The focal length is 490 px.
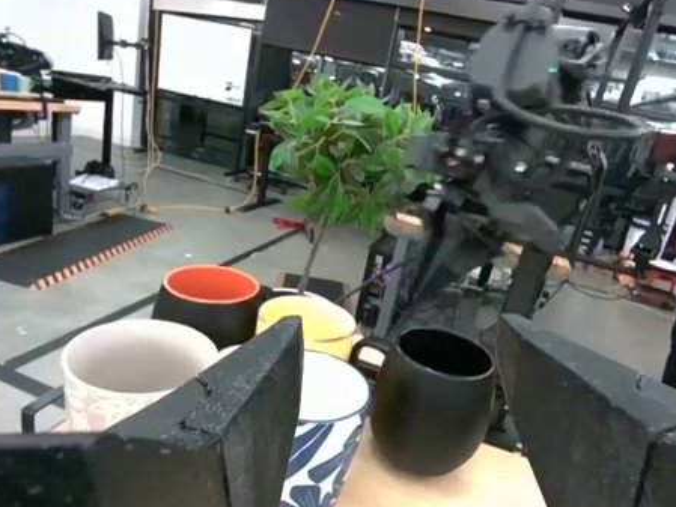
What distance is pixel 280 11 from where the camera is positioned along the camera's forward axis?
4.54 m

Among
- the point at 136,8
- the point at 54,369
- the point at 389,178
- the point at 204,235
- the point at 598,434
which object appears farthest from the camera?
the point at 136,8

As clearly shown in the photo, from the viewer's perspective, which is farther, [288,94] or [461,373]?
[288,94]

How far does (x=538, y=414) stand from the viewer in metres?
0.09

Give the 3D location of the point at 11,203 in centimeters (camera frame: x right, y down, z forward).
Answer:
(-213.9, -32.6, 325.2)

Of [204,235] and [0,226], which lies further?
[204,235]

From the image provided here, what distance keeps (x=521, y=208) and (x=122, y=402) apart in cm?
33.0

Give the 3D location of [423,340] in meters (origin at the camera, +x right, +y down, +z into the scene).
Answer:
(0.079, 0.079, 0.442)

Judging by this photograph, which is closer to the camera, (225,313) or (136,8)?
(225,313)

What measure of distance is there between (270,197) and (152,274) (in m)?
2.53

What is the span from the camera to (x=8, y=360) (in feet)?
7.13

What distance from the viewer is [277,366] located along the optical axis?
0.268 ft

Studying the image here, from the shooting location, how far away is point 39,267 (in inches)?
121.59

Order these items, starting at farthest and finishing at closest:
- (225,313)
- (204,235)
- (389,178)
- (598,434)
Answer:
(204,235), (389,178), (225,313), (598,434)

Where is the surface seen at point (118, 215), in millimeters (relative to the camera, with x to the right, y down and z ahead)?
(-1888, -325, 4257)

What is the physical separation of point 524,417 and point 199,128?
6.04 meters

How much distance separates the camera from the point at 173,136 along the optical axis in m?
5.78

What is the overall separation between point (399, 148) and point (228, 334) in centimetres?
30.8

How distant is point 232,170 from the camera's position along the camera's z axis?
5848 mm

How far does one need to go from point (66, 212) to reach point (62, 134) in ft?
2.01

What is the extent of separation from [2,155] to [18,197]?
1.055 ft

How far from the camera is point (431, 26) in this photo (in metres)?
4.32

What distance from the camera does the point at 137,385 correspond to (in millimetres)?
391
